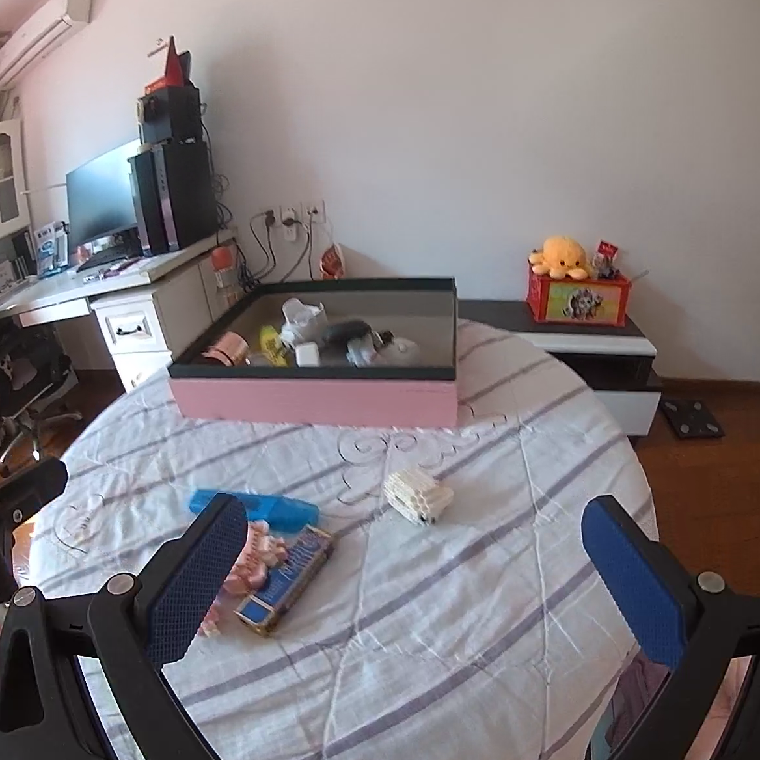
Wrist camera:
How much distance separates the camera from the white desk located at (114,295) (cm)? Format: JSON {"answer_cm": 97.2}
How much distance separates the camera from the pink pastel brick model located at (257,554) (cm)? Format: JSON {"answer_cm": 21.2}
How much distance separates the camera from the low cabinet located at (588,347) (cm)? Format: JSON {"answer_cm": 111.6}
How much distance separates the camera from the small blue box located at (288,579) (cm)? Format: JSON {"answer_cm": 20.9}
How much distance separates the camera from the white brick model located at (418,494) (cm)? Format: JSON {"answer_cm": 24.9}
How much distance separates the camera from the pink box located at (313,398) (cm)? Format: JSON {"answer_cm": 34.0}
